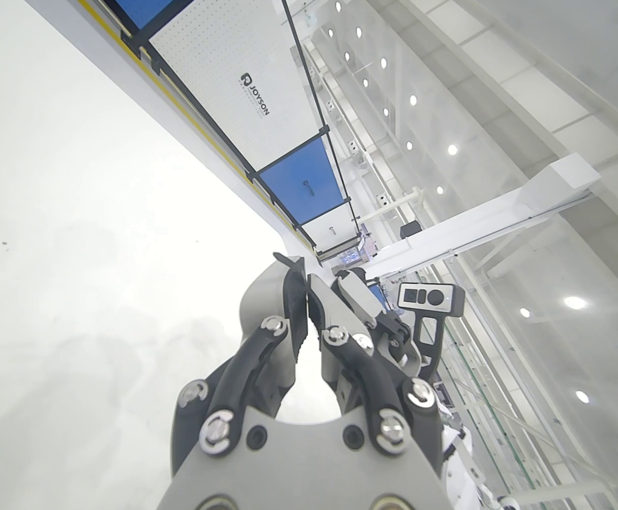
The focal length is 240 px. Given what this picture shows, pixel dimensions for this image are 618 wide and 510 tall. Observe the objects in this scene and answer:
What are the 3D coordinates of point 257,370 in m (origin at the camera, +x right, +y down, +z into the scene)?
(-0.019, 0.042, 0.079)

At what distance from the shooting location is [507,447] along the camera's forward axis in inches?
169.45

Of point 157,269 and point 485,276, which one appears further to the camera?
point 485,276

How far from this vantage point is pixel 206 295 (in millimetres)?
320

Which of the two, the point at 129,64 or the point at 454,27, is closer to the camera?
the point at 129,64

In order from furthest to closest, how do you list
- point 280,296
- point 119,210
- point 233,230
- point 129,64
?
point 129,64, point 233,230, point 119,210, point 280,296

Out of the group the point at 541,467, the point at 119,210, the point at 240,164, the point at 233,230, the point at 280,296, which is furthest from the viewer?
the point at 541,467

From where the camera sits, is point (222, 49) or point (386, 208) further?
point (386, 208)

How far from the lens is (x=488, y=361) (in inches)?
187.66

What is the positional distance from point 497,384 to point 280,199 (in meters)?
5.74

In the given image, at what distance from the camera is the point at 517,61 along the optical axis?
3.39m

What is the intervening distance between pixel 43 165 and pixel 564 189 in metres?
4.07

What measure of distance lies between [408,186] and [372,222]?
1.26 meters

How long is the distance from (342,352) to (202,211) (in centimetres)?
39.7

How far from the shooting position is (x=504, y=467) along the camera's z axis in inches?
166.11

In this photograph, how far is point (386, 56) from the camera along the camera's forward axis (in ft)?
17.40

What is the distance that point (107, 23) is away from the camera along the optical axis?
1.40 m

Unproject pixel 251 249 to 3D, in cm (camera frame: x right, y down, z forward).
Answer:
(-13.3, -1.0, 52.8)

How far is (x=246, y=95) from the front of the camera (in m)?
1.93

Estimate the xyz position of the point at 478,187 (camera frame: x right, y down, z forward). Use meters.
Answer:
(3.043, -1.196, 4.238)

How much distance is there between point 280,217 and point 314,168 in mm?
816

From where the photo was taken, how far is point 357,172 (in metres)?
6.02

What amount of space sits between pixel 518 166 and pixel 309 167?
3325 millimetres
